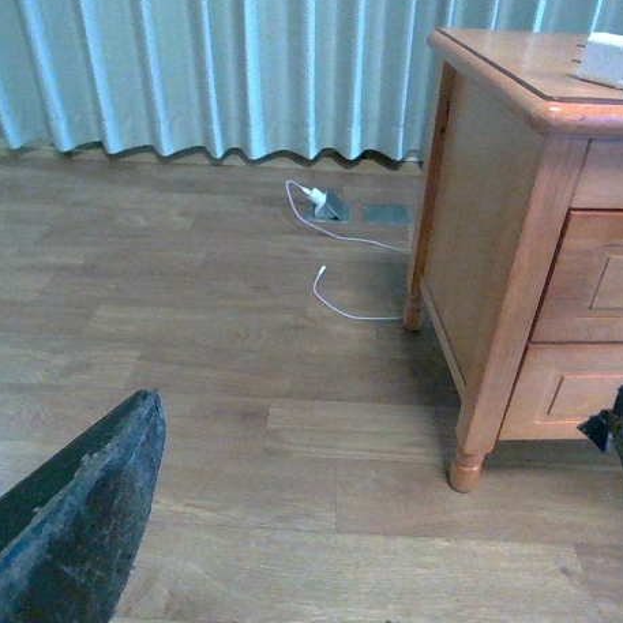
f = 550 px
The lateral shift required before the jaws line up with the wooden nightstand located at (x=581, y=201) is 21.4 centimetres right.
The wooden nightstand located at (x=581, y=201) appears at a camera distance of 47.3 centimetres.
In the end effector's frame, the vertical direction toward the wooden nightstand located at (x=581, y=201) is down.
